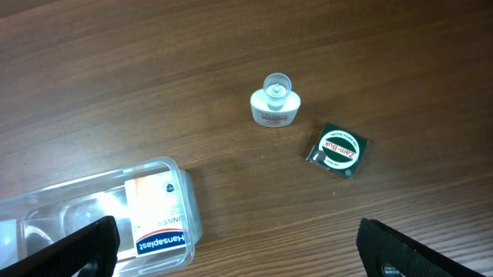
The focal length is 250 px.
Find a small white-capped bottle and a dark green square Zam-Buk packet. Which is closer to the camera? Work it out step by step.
Small white-capped bottle: at (274, 101), depth ~ 28.9 cm
Dark green square Zam-Buk packet: at (336, 153), depth ~ 35.9 cm
Compare the depths: 28.9 < 35.9
Closer: small white-capped bottle
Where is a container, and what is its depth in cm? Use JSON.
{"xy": [45, 214], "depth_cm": 40.8}
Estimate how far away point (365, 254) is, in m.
0.091
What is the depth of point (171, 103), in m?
0.426
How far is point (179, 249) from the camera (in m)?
0.349
